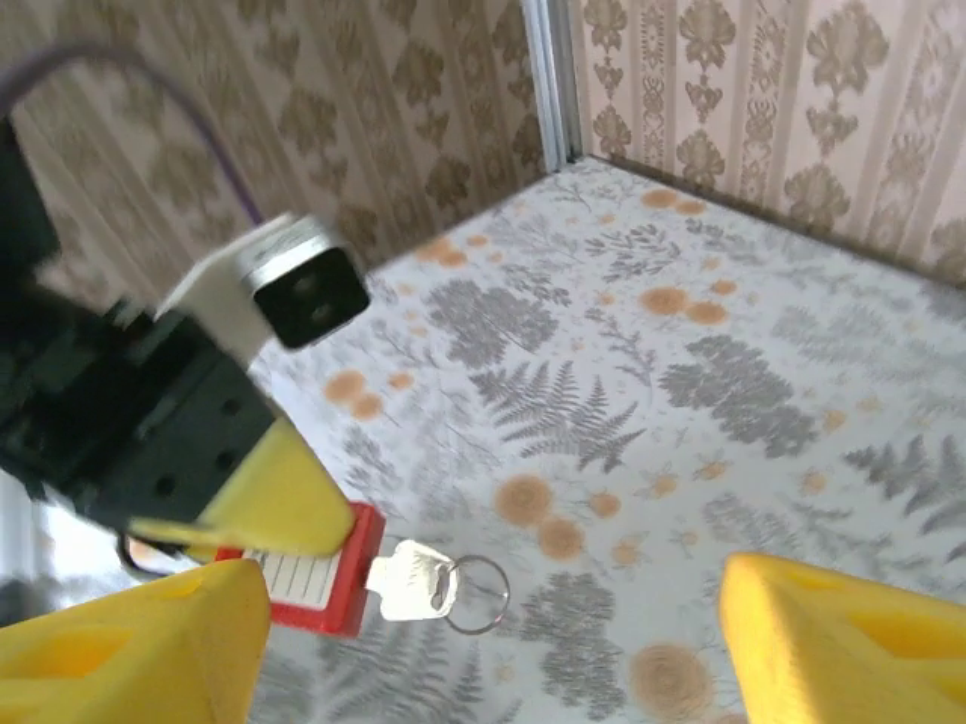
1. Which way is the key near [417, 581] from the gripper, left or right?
Left
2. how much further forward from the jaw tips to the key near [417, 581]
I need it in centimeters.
6.0 centimeters
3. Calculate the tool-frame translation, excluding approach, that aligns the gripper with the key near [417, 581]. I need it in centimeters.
Left: 2.1 centimeters, down: 6.0 centimeters
